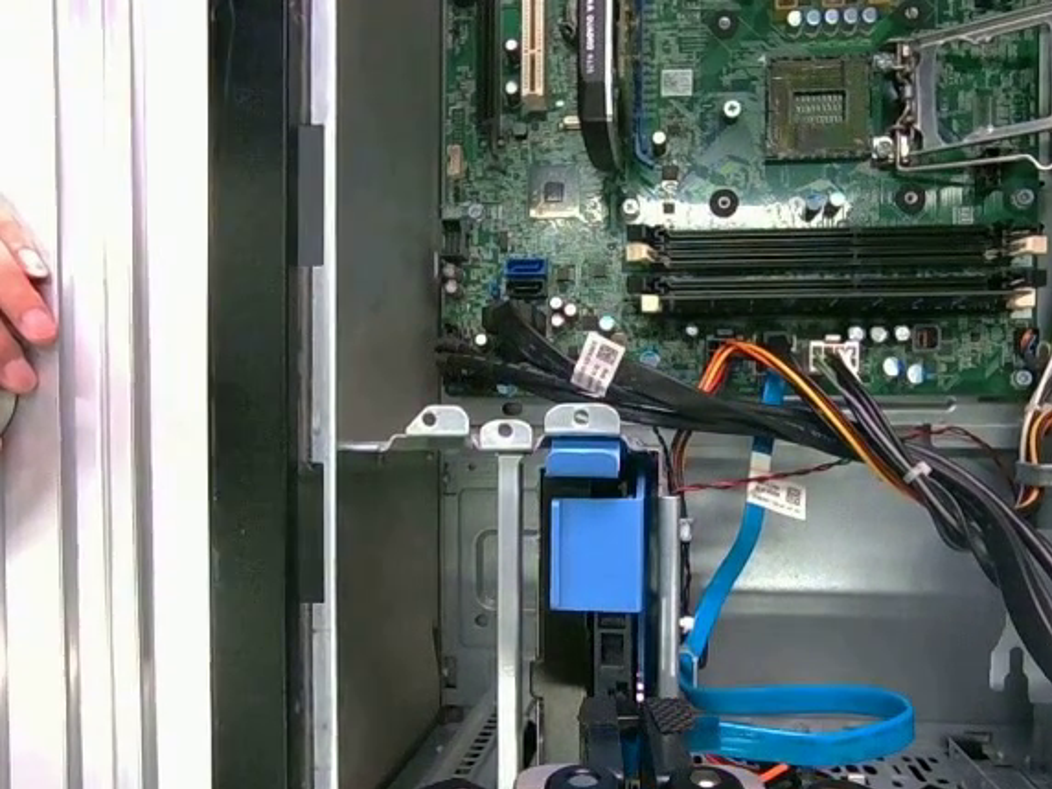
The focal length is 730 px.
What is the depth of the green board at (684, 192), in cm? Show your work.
True size ≈ 24.5 cm
Endpoints: (443, 184), (1037, 204)
Size in the image = sqrt((1037 - 443)^2 + (204 - 184)^2) = 594 px
Distance = focal length * true size / size in the image = 730 * 24.5 / 594 = 30.1 cm
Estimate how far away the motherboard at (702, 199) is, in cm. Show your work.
True size ≈ 24.5 cm
Endpoints: (444, 199), (1040, 199)
Size in the image = 1040 - 444 = 596 px
Distance = focal length * true size / size in the image = 730 * 24.5 / 596 = 30.0 cm
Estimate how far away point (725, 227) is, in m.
0.304
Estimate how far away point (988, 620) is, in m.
0.312
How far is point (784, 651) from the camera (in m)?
0.322
